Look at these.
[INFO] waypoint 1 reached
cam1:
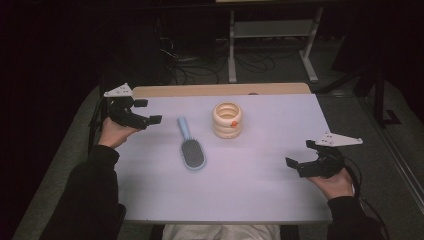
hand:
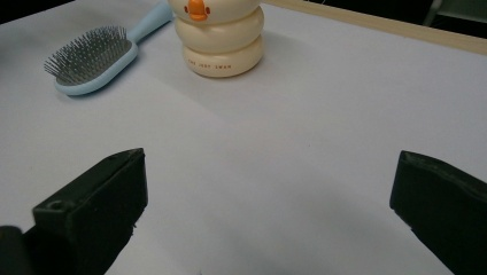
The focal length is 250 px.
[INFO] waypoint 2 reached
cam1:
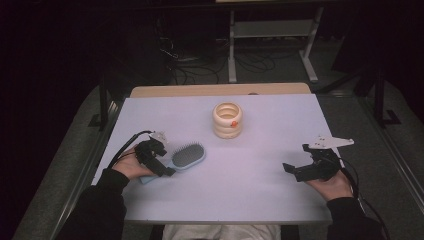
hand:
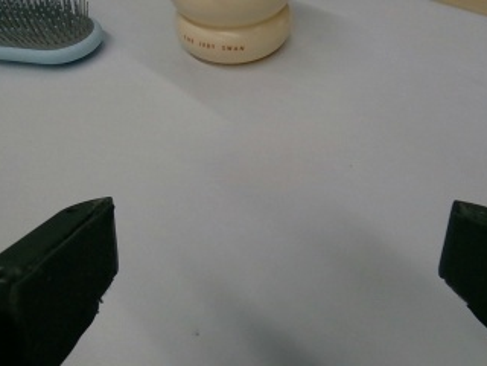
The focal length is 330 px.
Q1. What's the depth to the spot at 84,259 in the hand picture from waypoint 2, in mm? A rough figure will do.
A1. Approx. 71 millimetres.

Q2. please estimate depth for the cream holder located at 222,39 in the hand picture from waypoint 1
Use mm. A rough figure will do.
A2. Approx. 258 millimetres.

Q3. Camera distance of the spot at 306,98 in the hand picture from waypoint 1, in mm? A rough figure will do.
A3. Approx. 266 millimetres.

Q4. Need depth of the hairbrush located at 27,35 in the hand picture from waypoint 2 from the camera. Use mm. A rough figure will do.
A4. Approx. 281 millimetres.

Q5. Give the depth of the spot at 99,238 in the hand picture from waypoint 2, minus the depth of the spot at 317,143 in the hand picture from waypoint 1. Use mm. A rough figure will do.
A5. -149 millimetres.

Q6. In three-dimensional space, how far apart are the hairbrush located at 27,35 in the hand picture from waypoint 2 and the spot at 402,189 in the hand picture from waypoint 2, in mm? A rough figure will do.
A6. Approx. 319 millimetres.

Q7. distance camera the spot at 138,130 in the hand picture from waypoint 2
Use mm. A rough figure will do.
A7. Approx. 240 millimetres.

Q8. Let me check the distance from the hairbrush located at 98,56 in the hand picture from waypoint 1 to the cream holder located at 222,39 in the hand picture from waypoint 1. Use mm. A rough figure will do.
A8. Approx. 166 millimetres.

